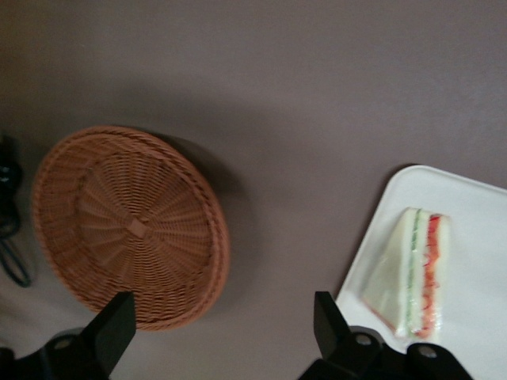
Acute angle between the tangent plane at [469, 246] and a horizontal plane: 1°
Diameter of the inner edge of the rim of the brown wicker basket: 27.1 cm
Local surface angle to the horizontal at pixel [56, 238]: 59°
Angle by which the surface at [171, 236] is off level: 2°
